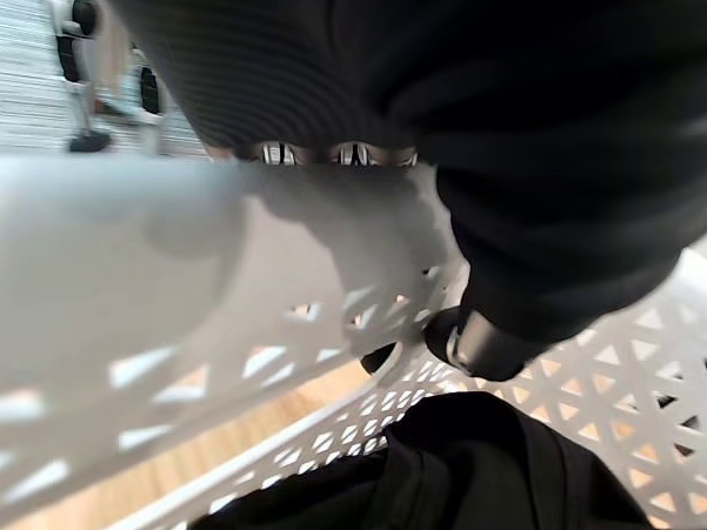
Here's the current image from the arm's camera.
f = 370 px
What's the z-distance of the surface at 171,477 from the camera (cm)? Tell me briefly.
Approximately 13.9 centimeters.
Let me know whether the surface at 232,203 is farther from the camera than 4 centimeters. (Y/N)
Y
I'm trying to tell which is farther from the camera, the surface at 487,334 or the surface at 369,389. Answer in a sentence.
The surface at 369,389 is the more distant one.
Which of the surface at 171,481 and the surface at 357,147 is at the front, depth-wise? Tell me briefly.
Closer: the surface at 357,147
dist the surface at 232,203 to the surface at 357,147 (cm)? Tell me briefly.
~3.0 centimeters
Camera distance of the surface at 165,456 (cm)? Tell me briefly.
14.2 centimeters, roughly.
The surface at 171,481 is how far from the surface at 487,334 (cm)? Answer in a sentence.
That's roughly 13.3 centimeters.
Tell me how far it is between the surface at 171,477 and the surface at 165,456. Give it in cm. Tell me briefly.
Just about 0.8 centimeters.
